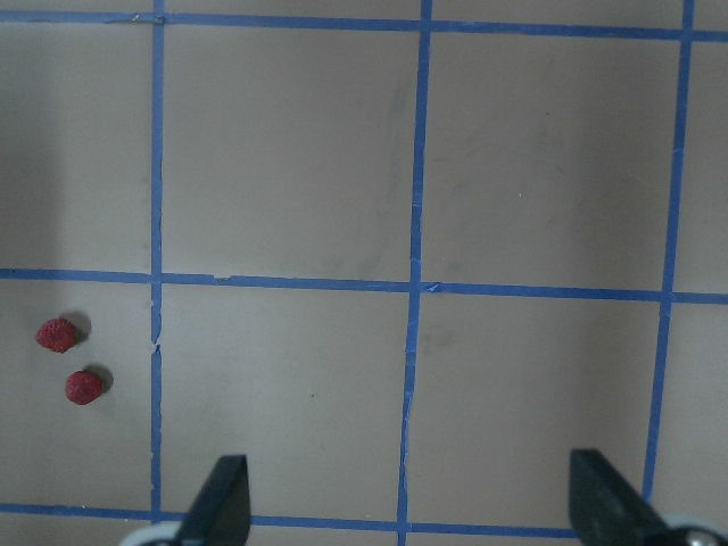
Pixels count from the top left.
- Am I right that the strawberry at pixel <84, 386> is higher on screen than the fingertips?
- Yes.
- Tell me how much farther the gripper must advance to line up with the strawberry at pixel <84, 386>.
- 12in.
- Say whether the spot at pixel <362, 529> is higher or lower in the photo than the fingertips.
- Lower.
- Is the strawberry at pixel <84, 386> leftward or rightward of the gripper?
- Left.
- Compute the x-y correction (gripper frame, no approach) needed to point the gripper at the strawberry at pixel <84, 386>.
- 11in to the left, 3in down.
